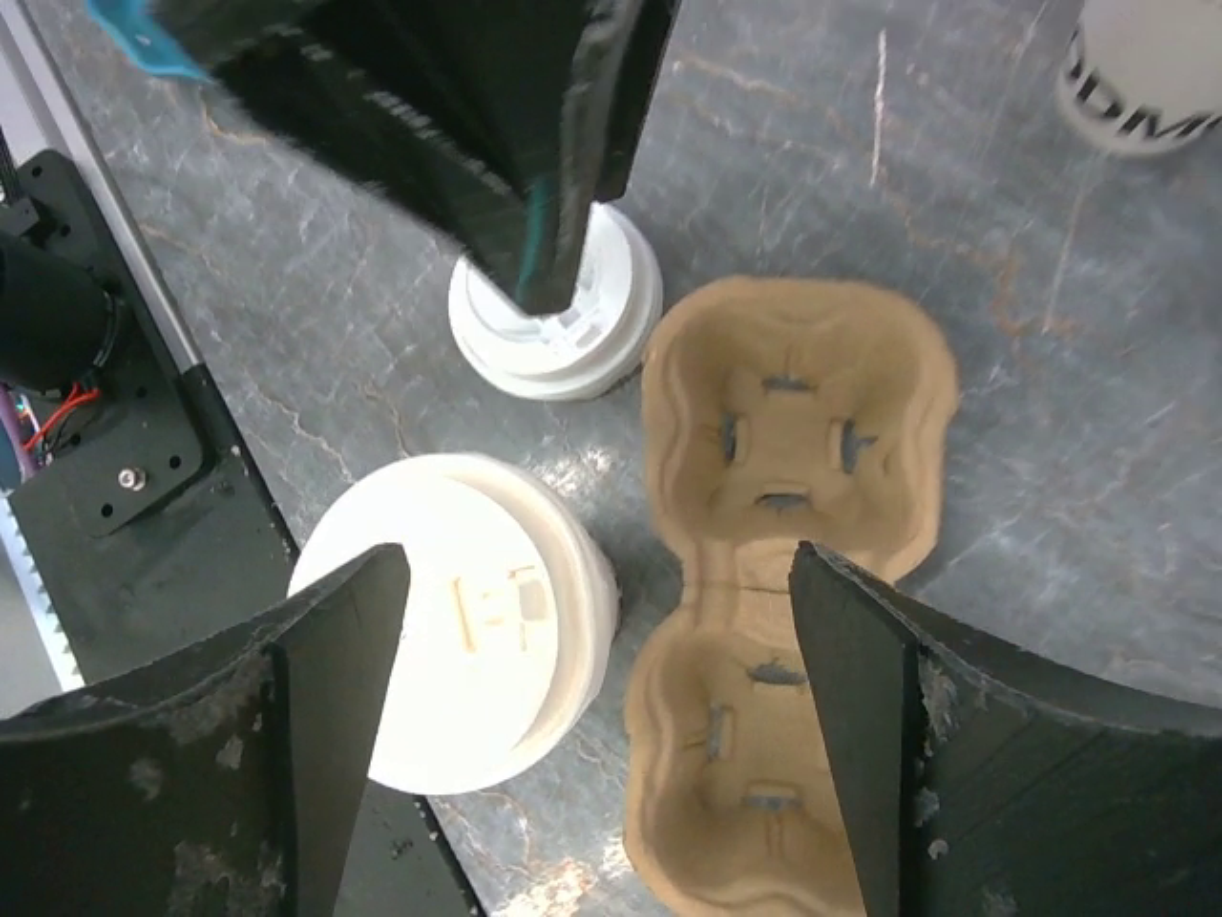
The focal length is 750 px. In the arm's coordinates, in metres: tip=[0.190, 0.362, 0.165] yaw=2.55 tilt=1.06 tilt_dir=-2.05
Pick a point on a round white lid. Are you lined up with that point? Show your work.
Round white lid: at (472, 669)
Going straight down, the gripper lands at: (675, 583)
Error right in the picture ≈ -0.039 m
Error up in the picture ≈ -0.024 m
Picture right, in the arm's axes = (cos(yaw), sin(yaw)) = (cos(2.55), sin(2.55)) = (-0.830, 0.558)
Picture up, in the arm's axes = (-sin(yaw), cos(yaw)) = (-0.558, -0.830)
Move = error right × picture right + error up × picture up = -0.039 × (-0.830, 0.558) + (-0.024) × (-0.558, -0.830) = (0.046, -0.002) m
New position = tip + move = (0.190, 0.362) + (0.046, -0.002) = (0.236, 0.360) m
Distance to move = √(0.046² + (-0.002)²) = 0.046 m
Lined up (within 0.02 m)? 0.046 ≥ 0.02, so no
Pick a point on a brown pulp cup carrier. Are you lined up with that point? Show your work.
Brown pulp cup carrier: at (799, 400)
Going straight down, the gripper lands at: (675, 583)
Error right in the picture ≈ 0.051 m
Error up in the picture ≈ 0.069 m
Picture right, in the arm's axes = (cos(yaw), sin(yaw)) = (cos(2.55), sin(2.55)) = (-0.830, 0.558)
Picture up, in the arm's axes = (-sin(yaw), cos(yaw)) = (-0.558, -0.830)
Move = error right × picture right + error up × picture up = 0.051 × (-0.830, 0.558) + 0.069 × (-0.558, -0.830) = (-0.081, -0.029) m
New position = tip + move = (0.190, 0.362) + (-0.081, -0.029) = (0.109, 0.333) m
Distance to move = √((-0.081)² + (-0.029)²) = 0.086 m
Lined up (within 0.02 m)? 0.086 ≥ 0.02, so no
